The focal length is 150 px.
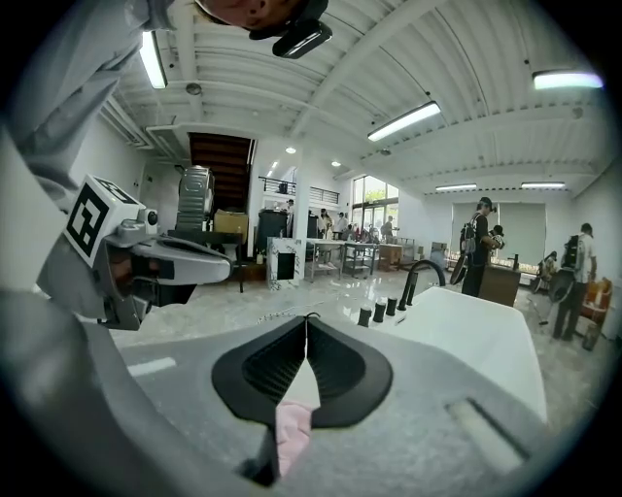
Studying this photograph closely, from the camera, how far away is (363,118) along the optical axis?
73.83 inches

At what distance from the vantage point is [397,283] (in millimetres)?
2794

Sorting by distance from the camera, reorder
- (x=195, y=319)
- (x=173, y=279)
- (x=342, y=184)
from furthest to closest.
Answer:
1. (x=342, y=184)
2. (x=195, y=319)
3. (x=173, y=279)

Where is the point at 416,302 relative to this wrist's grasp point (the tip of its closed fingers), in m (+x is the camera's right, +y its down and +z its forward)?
(0.677, 0.293, 0.633)

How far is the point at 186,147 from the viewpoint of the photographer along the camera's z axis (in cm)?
231.5

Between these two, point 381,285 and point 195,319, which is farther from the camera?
point 381,285

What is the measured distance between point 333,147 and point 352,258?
8.461ft

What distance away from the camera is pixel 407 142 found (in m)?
2.158

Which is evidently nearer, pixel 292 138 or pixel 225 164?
pixel 292 138

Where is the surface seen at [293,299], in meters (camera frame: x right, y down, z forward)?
(-0.186, 0.744, 1.950)

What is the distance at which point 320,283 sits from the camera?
264.6 centimetres

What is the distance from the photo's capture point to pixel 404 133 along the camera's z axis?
1.979 meters

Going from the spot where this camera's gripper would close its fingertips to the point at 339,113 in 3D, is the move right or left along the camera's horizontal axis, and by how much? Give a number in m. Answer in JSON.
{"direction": "right", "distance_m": 0.536}

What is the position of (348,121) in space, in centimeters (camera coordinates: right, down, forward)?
(71.6, -212.0, 201.8)

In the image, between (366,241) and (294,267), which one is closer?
(294,267)

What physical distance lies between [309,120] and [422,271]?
17.052 feet

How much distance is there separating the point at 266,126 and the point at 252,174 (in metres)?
0.926

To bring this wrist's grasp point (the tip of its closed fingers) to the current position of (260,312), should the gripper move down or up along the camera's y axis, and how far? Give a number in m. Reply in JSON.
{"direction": "down", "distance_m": 0.708}

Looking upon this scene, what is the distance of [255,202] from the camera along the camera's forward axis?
2.705m

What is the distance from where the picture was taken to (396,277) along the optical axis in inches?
130.04

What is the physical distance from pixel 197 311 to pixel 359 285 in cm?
254.9

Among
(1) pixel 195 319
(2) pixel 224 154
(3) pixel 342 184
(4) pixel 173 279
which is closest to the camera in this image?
(4) pixel 173 279

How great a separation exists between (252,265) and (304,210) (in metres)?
1.400

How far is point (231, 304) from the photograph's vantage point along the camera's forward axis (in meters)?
1.623

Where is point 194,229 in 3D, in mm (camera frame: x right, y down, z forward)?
(-1948, -282, 2200)

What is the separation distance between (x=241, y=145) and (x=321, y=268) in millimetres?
3051

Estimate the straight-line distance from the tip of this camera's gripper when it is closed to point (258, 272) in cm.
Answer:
260.5
